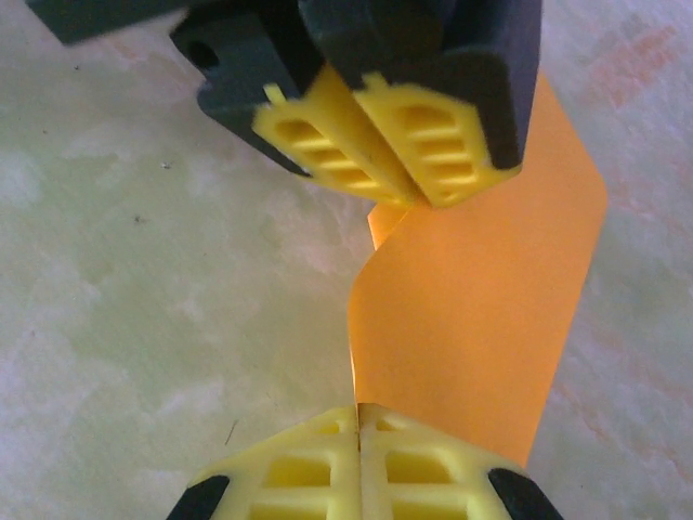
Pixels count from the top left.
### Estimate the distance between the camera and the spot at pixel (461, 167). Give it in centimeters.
9.0cm.

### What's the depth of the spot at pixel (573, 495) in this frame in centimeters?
15.5cm.

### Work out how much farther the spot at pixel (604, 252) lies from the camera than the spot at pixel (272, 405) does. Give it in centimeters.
8.7cm.

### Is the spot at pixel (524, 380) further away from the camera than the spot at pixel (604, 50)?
No.

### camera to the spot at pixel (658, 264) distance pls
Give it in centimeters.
22.6cm.

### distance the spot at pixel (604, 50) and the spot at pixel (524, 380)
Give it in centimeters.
25.7cm.

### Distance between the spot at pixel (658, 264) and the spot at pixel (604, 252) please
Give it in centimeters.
4.2cm.

